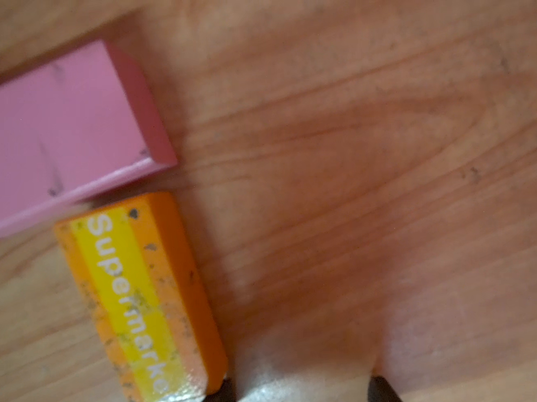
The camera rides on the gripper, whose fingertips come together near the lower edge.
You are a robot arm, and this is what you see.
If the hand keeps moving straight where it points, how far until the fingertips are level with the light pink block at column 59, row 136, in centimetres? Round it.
About 1 centimetre along the axis.
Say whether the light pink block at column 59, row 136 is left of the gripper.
yes
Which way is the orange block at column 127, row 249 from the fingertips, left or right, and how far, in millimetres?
About 49 millimetres to the left.
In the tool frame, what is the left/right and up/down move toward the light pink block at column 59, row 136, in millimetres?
It's 64 millimetres to the left and 78 millimetres up.
